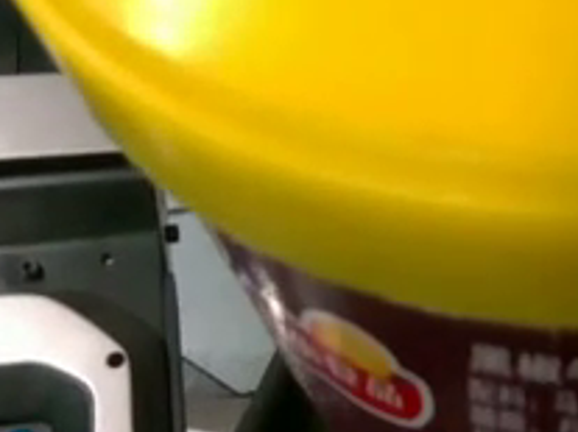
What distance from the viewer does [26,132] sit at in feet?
1.520

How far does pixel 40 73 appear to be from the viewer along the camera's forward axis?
1.570ft

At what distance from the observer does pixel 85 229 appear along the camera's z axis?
47.1cm

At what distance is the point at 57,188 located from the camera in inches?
18.15

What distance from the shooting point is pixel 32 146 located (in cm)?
46.1

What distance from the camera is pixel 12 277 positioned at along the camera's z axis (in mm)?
459
